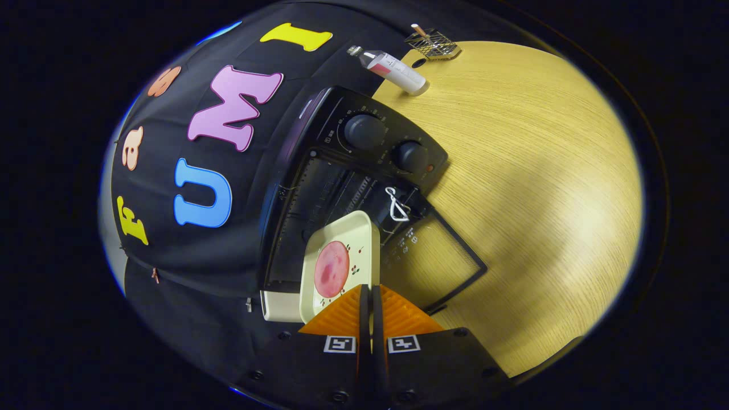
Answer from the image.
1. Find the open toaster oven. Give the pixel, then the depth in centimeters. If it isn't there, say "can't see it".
(364, 165), 18.3 centimetres
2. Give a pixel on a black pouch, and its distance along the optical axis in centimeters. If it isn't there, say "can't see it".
can't see it
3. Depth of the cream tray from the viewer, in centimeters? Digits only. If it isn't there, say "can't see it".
20.5
